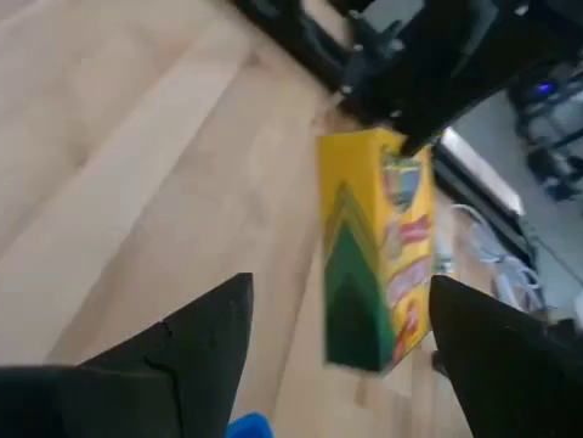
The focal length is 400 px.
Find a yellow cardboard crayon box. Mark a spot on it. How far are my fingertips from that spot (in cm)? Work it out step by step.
Where the fingertips would meet: pixel (349, 288), depth ≈ 10.9 cm
Yellow cardboard crayon box: pixel (375, 183), depth ≈ 15.2 cm
Ahead = object depth − fingertip depth = 15.2 − 10.9 = 4.3 cm
Right of the fingertips ≈ 1.4 cm
Down from the fingertips ≈ -3.3 cm
Straight-line distance = √(ahead² + right² + down²) = √(4.3² + 1.4² + (-3.3)²) = 5.6 cm
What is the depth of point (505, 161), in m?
3.53
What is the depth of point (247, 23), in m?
0.43
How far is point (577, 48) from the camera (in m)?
0.13
